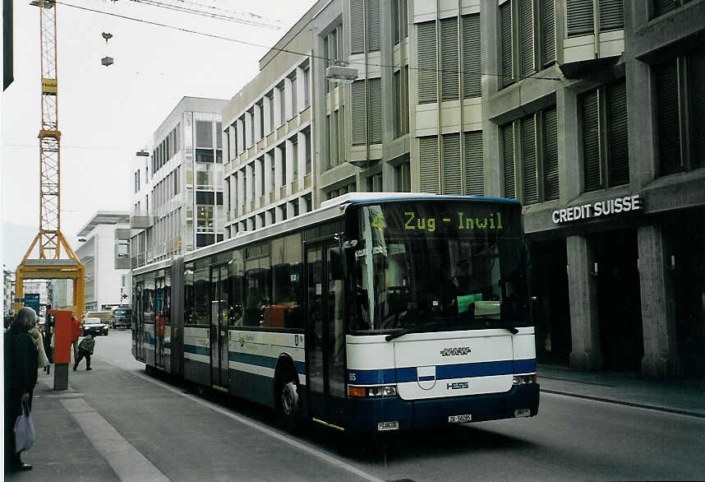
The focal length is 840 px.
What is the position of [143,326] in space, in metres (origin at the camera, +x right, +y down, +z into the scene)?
(-6.09, 2.48, 24.53)

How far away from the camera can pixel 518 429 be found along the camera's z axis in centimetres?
1148

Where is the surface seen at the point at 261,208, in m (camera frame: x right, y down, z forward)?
(-5.37, -1.92, 49.78)

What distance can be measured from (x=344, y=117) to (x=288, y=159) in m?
10.1

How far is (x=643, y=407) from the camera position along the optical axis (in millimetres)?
14117

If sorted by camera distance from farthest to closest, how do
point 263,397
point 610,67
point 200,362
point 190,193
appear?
point 190,193
point 610,67
point 200,362
point 263,397

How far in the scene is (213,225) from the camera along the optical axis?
6562 cm

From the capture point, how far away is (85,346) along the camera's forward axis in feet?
86.7

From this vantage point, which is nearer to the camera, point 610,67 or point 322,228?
point 322,228

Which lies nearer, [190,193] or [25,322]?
[25,322]

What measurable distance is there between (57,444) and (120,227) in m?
50.4

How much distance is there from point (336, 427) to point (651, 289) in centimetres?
1164

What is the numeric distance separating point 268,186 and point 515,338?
130ft

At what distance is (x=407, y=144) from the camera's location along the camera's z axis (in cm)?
3083

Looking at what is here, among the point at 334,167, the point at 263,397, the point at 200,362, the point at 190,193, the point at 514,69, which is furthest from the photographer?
the point at 190,193

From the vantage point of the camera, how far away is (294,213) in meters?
44.2

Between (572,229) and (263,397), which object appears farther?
(572,229)

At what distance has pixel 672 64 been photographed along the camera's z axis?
18703 millimetres

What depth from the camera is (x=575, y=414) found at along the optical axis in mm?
13375

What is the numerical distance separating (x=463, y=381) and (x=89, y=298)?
38.7m

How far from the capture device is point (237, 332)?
14375 millimetres

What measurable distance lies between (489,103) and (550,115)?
121 inches

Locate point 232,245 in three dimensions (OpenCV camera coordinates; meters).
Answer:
(-2.16, 0.08, 15.13)
